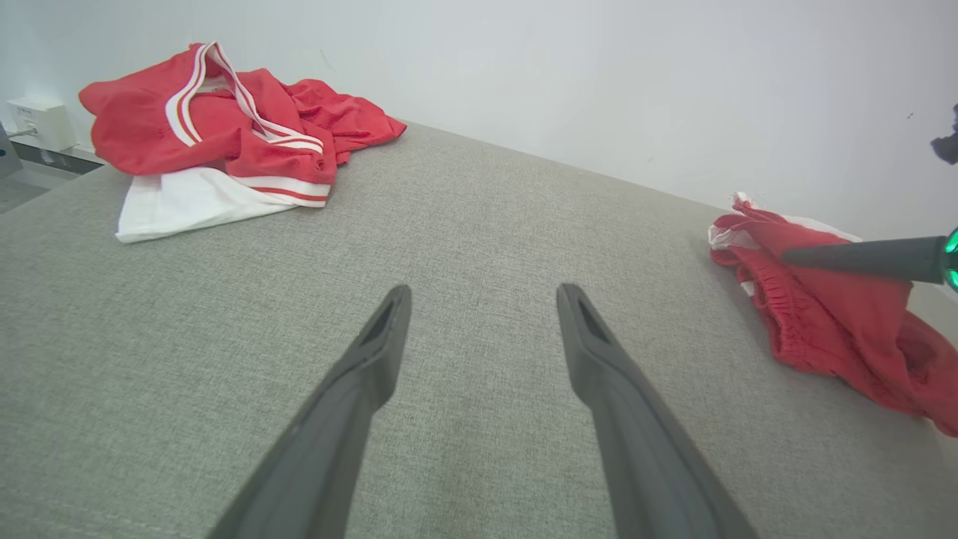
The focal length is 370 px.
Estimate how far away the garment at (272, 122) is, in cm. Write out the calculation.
Physical size ≈ 23.7 cm
Edge pixels: (96, 151), (376, 106)
Size in pixels = sqrt((376 - 96)^2 + (151 - 106)^2) = 284 px
Distance = focal length * physical size / size in pixels = 370 * 23.7 / 284 = 30.9 cm
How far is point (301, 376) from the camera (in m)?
0.18
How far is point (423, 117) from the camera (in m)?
0.65
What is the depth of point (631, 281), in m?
0.28
